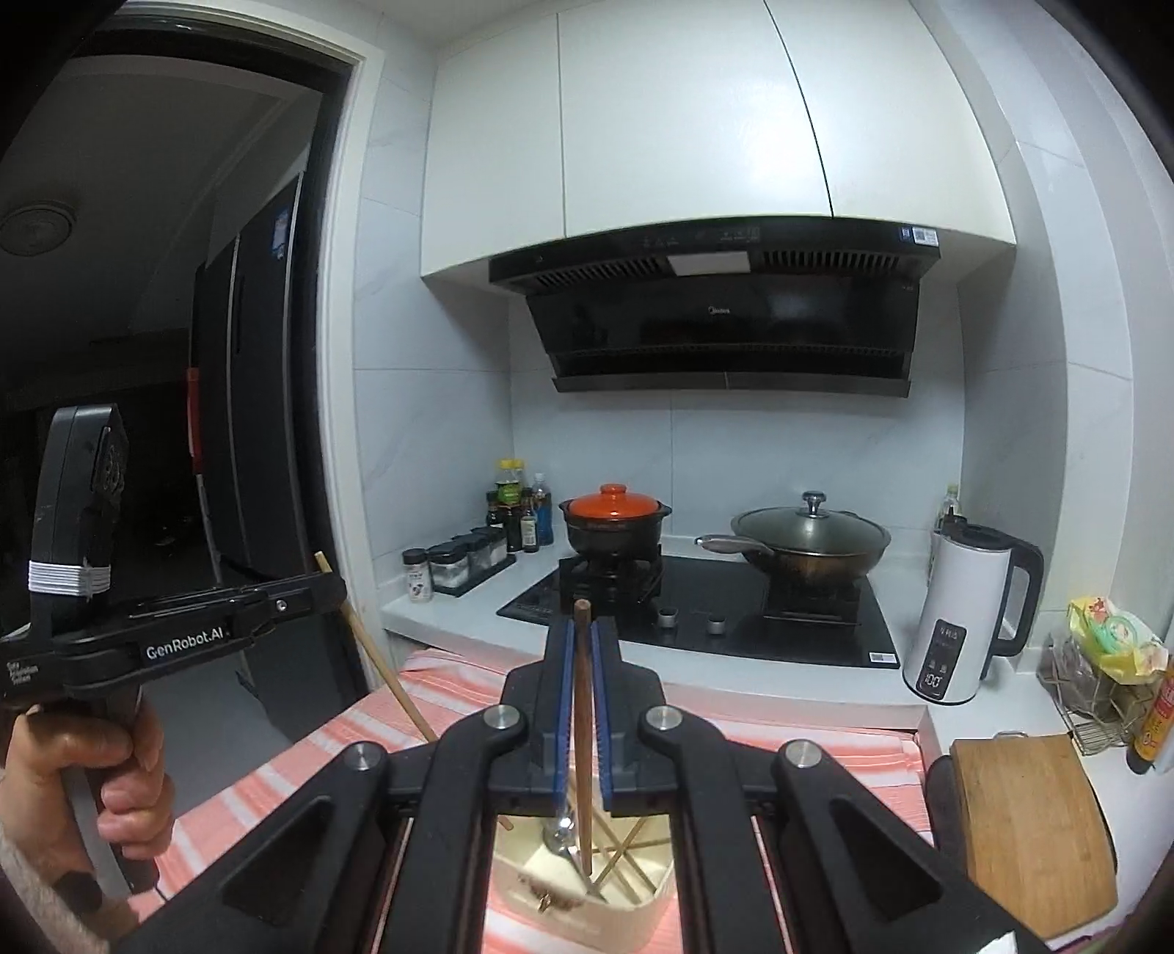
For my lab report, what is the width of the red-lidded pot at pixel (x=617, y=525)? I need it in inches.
7.9 in
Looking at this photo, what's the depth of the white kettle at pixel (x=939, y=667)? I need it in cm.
45.2 cm
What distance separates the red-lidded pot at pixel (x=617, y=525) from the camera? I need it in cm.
89.1 cm
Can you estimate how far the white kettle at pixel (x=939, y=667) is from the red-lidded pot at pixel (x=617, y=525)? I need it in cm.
64.3 cm
